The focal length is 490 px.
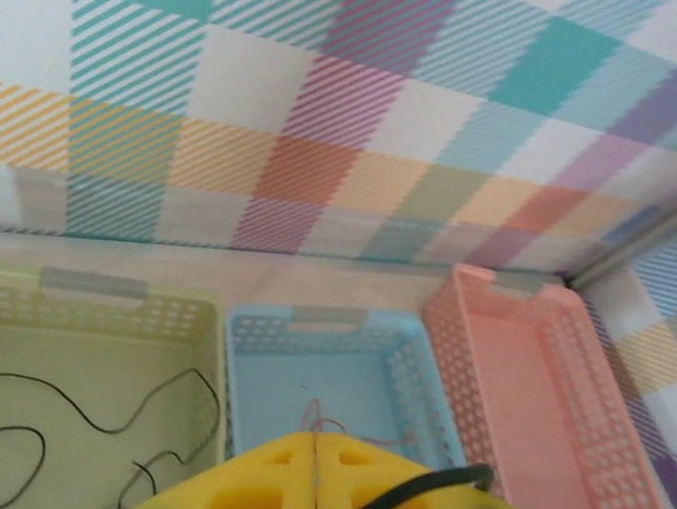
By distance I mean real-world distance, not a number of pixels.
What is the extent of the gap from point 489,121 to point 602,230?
36.8cm

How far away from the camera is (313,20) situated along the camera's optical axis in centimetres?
36.9

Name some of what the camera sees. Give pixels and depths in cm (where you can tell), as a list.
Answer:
- black cable (42, 440)
- green basket (94, 299): 40.0 cm

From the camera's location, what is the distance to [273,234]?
0.577m

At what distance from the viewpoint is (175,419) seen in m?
0.424

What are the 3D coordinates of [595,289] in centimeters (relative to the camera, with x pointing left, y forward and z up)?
(-42.9, 84.1, -5.9)

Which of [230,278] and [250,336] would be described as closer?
[250,336]

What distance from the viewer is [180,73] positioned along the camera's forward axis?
1.243 feet

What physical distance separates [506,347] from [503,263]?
6.26 inches

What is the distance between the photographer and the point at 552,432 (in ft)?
2.016

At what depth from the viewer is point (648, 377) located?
0.755 meters

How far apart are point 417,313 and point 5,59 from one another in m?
0.497

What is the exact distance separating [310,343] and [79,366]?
216 mm

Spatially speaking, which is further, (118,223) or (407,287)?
(407,287)

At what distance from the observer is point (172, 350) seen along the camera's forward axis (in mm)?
458

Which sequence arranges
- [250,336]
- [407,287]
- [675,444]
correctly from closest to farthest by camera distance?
[250,336], [407,287], [675,444]

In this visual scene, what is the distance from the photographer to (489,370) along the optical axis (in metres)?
0.629

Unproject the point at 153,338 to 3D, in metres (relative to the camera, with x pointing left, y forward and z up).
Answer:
(0.173, 0.451, -0.079)
